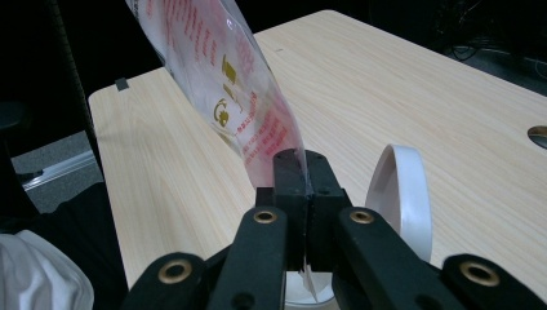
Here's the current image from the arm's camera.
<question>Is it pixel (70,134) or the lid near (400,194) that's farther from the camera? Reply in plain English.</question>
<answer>Of pixel (70,134) and the lid near (400,194), the more distant from the viewpoint is pixel (70,134).</answer>
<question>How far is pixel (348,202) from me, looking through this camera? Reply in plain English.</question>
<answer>The camera is separated from pixel (348,202) by 8.5 centimetres.</answer>
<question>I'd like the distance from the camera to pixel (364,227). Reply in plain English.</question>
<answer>The estimated depth of pixel (364,227) from the camera is 6.8 centimetres.</answer>
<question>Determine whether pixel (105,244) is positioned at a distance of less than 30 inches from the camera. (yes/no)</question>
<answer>Yes.</answer>
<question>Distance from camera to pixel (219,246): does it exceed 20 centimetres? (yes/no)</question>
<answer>Yes.</answer>
